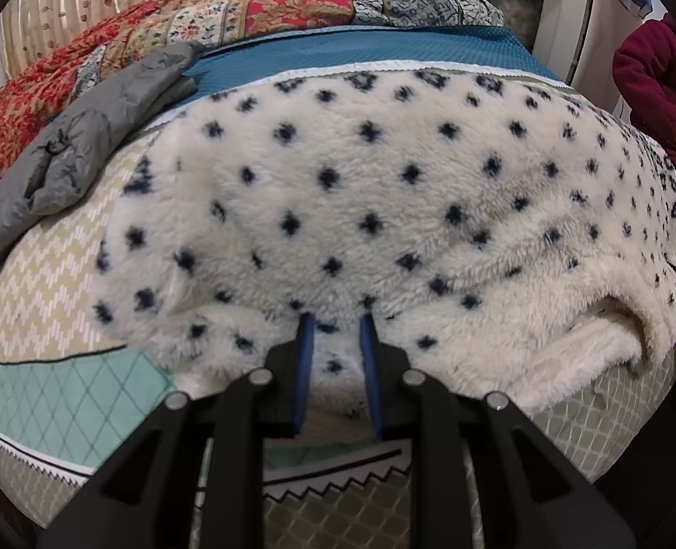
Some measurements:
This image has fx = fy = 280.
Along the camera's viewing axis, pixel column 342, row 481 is 0.094m out.
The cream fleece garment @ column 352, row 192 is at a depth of 0.101m.
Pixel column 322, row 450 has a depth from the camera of 0.102m.
